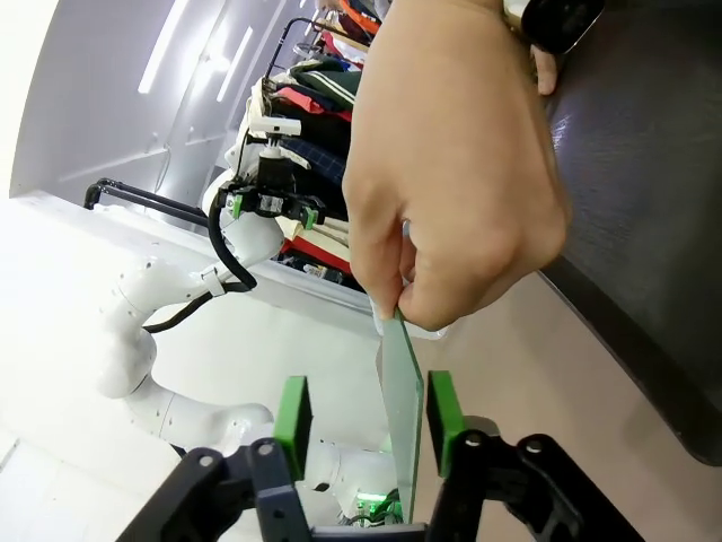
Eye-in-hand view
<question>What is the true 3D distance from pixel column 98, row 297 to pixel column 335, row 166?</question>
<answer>4 feet</answer>
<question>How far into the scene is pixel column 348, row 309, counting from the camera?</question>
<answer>7 feet</answer>
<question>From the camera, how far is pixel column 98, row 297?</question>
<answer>6 feet</answer>
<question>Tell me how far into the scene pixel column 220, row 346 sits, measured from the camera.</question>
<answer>6 feet</answer>
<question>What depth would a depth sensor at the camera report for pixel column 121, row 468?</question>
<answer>7 feet</answer>
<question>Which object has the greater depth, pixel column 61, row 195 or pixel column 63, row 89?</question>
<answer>pixel column 61, row 195</answer>
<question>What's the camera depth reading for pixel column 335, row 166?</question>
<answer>5 feet</answer>
